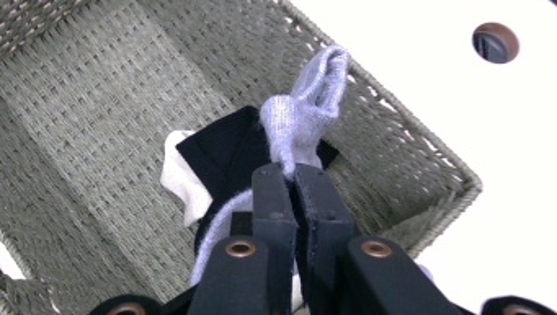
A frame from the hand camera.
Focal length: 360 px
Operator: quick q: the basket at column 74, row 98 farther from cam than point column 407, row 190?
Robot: yep
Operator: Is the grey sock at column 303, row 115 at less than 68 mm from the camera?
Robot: nope
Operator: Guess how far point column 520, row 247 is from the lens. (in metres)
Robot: about 0.333 m
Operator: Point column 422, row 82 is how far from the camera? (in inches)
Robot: about 14.6 in
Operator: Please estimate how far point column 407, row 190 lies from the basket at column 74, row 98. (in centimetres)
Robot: about 31.8 cm
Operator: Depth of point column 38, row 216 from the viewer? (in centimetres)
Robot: about 30.6 cm
